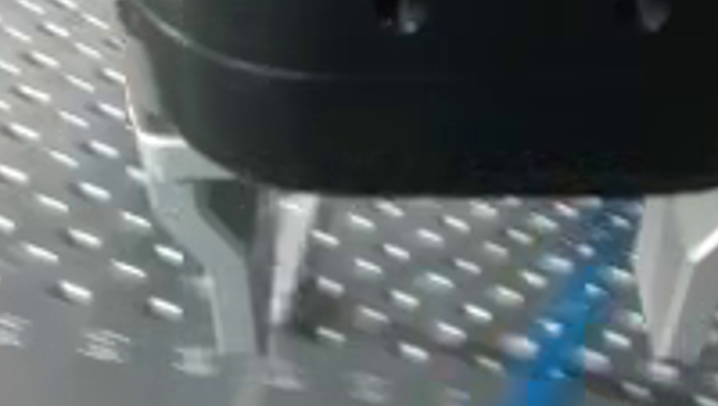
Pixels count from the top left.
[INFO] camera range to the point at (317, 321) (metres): 0.26
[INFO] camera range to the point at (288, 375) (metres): 0.24
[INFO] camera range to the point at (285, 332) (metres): 0.25
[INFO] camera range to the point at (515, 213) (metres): 0.33
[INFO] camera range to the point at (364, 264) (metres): 0.29
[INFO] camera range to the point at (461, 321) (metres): 0.28
